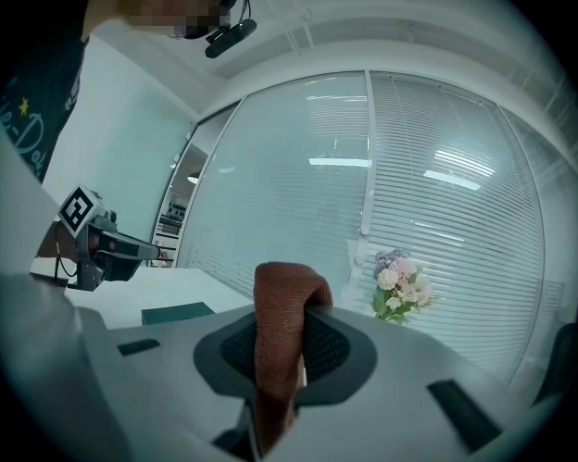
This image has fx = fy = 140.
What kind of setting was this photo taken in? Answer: It was taken indoors, in a bright white room with large glass panels and blinds.
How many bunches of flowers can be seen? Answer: There is one bunch of flowers.
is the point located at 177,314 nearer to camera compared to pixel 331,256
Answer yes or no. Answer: Yes
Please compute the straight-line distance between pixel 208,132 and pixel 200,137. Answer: 0.159 m
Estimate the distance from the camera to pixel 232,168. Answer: 0.796 m
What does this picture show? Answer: A fisheye view from a gripper holding a brown cloth in a bright room, with a person at the left, another gripper-like device bearing a black-and-white marker, and a bunch of flowers in front of glass panels with blinds.
